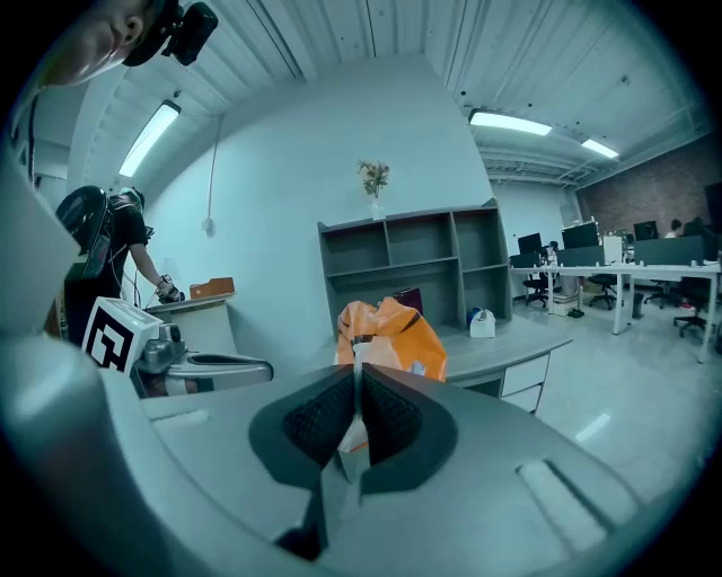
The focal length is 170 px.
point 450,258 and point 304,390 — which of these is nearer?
point 304,390

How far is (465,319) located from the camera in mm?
724

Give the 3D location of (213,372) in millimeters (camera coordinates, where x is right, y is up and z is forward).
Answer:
(-134, -80, 114)

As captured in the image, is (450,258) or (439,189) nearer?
(450,258)

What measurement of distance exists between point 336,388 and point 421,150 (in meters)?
1.149

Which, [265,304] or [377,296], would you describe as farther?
[265,304]

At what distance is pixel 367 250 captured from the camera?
88.6cm

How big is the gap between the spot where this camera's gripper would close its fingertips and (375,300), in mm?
800

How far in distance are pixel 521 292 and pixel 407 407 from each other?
4.796m

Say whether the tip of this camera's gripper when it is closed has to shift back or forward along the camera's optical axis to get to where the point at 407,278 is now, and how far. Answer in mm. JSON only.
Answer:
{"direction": "forward", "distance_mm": 762}

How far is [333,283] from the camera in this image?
2.844 ft

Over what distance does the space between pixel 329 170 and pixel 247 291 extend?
93.2 cm

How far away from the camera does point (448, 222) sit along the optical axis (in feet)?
2.416

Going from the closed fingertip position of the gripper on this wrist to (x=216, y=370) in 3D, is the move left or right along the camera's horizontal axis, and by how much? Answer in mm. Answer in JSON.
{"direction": "left", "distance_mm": 128}

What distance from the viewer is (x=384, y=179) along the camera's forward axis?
740 mm

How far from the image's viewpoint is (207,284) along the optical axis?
0.669 meters

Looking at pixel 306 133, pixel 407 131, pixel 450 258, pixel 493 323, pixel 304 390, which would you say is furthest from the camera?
pixel 306 133

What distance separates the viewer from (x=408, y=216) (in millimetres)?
726

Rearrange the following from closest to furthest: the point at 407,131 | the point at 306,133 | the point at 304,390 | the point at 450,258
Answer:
the point at 304,390, the point at 450,258, the point at 407,131, the point at 306,133

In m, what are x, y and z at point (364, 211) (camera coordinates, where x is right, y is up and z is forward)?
(0.013, 0.394, 0.879)

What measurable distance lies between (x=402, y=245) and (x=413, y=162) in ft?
1.591

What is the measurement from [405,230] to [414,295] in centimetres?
35.0

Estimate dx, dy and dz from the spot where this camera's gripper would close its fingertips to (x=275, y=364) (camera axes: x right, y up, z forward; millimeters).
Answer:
(-584, -498, 920)

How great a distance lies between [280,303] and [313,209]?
0.602 metres

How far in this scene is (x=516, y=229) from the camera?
296.8 cm

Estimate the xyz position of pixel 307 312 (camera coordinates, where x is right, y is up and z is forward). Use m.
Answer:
(-0.322, -0.168, 0.963)

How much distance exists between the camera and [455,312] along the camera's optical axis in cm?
82.2
